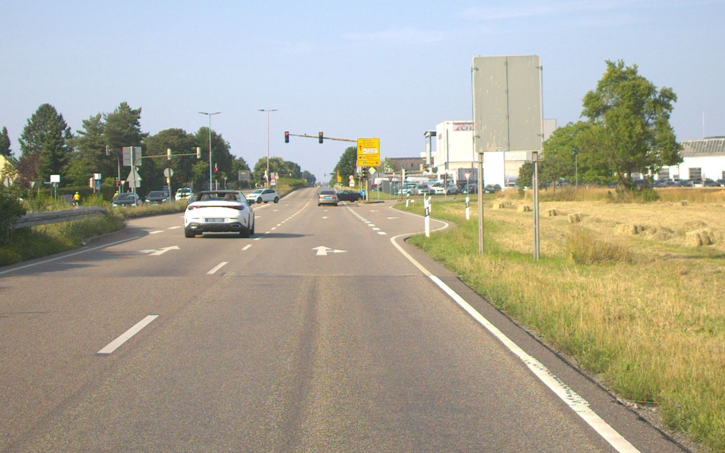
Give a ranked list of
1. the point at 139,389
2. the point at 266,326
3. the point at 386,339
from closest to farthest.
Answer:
1. the point at 139,389
2. the point at 386,339
3. the point at 266,326

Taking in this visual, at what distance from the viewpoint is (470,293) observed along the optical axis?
2094 centimetres

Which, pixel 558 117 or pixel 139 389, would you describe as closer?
pixel 139 389

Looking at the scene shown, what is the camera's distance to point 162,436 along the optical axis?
30.0 ft

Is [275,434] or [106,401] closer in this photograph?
[275,434]

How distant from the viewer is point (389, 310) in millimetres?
18293

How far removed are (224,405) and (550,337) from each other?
5986mm

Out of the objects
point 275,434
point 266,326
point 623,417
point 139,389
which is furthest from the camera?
point 266,326

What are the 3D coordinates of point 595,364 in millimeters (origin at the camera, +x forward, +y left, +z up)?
(12980, -1990, -1174)

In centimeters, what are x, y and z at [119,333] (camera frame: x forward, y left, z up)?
(1534, 246, -108)

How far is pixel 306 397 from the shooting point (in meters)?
10.9

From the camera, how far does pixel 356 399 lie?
35.0 ft

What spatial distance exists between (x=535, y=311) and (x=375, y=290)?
435cm

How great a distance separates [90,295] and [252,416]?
1052 centimetres

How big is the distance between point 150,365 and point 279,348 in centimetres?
178

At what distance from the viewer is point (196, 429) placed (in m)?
9.42

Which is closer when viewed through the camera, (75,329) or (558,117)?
(75,329)

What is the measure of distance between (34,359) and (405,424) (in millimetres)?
4441

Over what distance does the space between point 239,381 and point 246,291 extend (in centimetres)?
965

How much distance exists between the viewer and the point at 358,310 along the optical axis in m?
18.3

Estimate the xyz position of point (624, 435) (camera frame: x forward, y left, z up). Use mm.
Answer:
(9346, -1609, -1273)

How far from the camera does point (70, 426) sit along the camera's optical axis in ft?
31.3

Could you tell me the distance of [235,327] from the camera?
16147 millimetres
